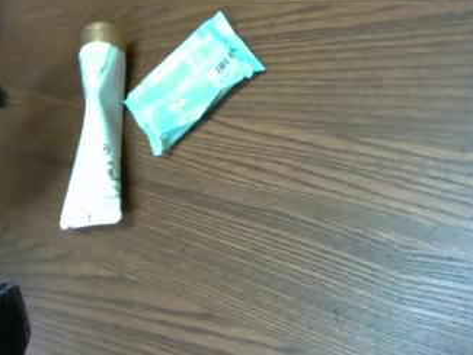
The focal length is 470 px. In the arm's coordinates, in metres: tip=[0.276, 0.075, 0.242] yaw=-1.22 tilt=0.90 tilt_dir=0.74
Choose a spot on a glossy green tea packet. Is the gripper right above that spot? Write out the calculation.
Glossy green tea packet: at (211, 61)
Spot straight below the gripper: (420, 322)
Offset right in the picture ≈ -0.158 m
Offset up in the picture ≈ 0.227 m
Picture right, in the arm's axes = (cos(yaw), sin(yaw)) = (cos(-1.22), sin(-1.22)) = (0.344, -0.939)
Picture up, in the arm's axes = (-sin(yaw), cos(yaw)) = (0.939, 0.344)
Move = offset right * picture right + offset up * picture up = -0.158 * (0.344, -0.939) + 0.227 * (0.939, 0.344) = (0.159, 0.226) m
Target = tip + move = (0.276, 0.075) + (0.159, 0.226) = (0.435, 0.301) m
Distance to move = sqrt(0.159^2 + 0.226^2) = 0.276 m
Lined up (within 0.02 m)? 0.276 >= 0.02, so no
